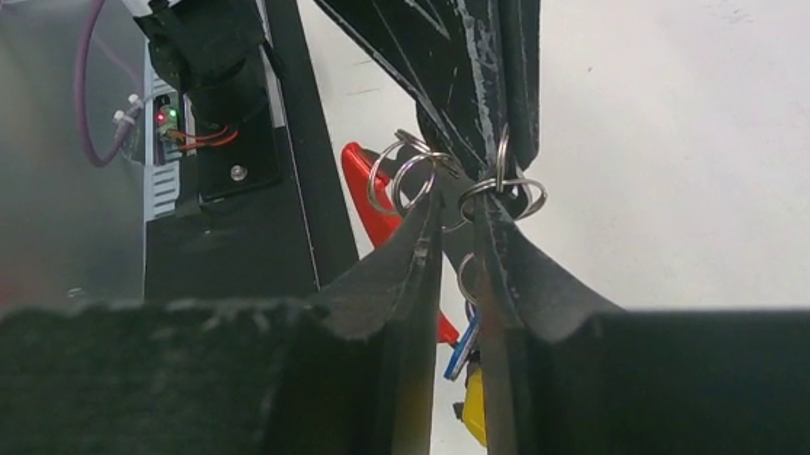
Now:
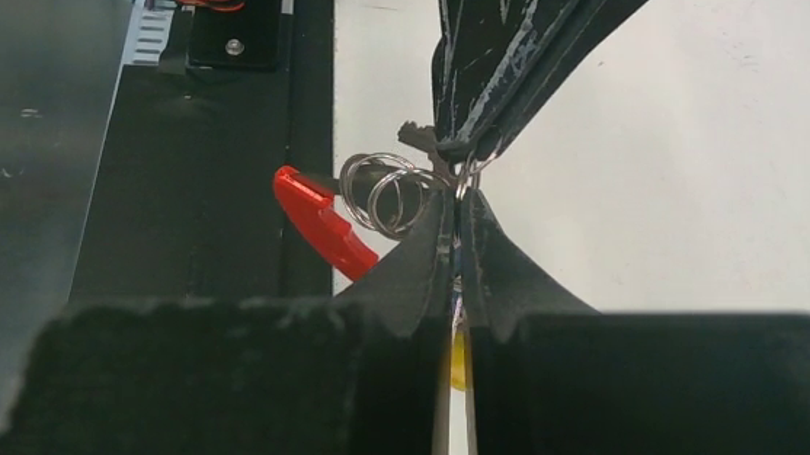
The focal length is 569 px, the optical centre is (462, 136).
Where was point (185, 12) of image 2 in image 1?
[189, 156]
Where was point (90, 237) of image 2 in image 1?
hidden
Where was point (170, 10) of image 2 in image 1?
[177, 160]
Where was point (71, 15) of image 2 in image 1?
[94, 192]
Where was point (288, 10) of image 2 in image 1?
[281, 123]
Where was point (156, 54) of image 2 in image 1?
[172, 203]
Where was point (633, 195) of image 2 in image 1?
[660, 184]
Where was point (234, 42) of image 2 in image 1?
[237, 169]
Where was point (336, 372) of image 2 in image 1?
on the gripper
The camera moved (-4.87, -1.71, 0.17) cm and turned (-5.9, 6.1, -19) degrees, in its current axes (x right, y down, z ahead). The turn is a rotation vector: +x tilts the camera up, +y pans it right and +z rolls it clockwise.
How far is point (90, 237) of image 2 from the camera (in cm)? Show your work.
Match in image 1: hidden, so can't triangulate
Depth: about 37.1 cm
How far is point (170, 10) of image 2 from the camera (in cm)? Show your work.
Match in image 1: (177, 160)
Lens distortion: small
Without the rotation = (177, 160) rotated by (5.9, -6.1, 19) degrees = (113, -9)
Disparity in x = 113 - 170 = -57 px
Pixels from centre = 113 - 462 = -349 px
Depth = (focal length * move right - pixels from centre * move ahead) / disparity = (569 * (-4.87) - (-349) * 0.17) / (-57) = (-2771.03 - (-59.33)) / (-57) = -2711.7 / (-57) = 47.6 cm
